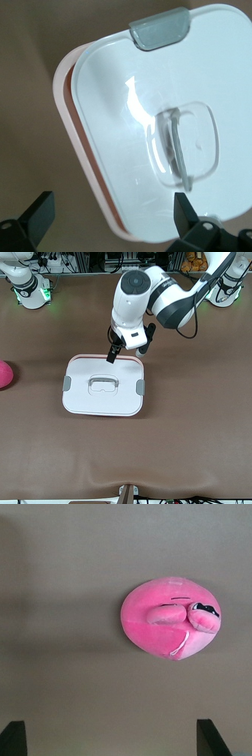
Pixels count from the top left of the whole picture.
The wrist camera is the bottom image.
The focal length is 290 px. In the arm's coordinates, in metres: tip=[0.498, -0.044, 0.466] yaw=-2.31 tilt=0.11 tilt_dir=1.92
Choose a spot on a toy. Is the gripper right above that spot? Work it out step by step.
Toy: pixel (171, 617)
Spot straight below the gripper: (132, 609)
Offset right in the picture: about 0.060 m
Offset up in the picture: about 0.004 m
Picture right, in the arm's axes = (cos(yaw), sin(yaw)) = (cos(-2.31), sin(-2.31)) = (-0.674, -0.739)
Picture up, in the arm's axes = (-sin(yaw), cos(yaw)) = (0.739, -0.674)
Move = offset right * picture right + offset up * picture up = 0.060 * (-0.674, -0.739) + 0.004 * (0.739, -0.674) = (-0.037, -0.047) m
Target = tip + move = (0.498, -0.044) + (-0.037, -0.047) = (0.461, -0.091) m
Distance to move = sqrt((-0.037)^2 + (-0.047)^2) = 0.060 m
Lined up (within 0.02 m)? 0.060 >= 0.02, so no
